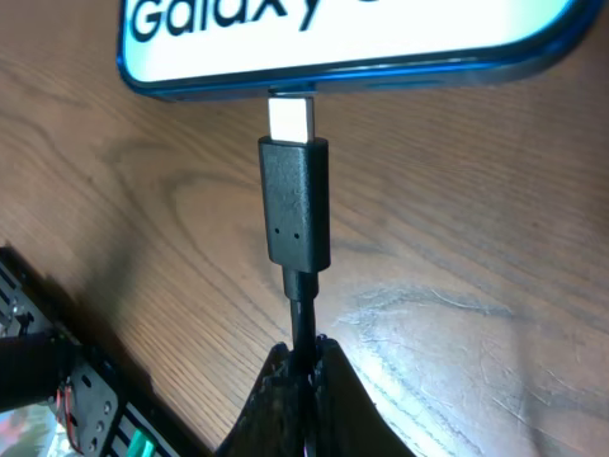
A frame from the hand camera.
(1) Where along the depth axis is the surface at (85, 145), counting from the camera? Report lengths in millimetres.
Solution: About 435 millimetres
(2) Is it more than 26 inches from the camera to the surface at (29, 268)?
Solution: No
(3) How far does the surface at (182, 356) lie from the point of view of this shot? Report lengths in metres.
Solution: About 0.339 metres
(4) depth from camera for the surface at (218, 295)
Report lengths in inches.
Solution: About 12.8 inches
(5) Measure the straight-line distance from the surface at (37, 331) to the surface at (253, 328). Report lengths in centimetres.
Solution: About 24.4 centimetres
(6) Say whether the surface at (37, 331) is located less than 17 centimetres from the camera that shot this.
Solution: No
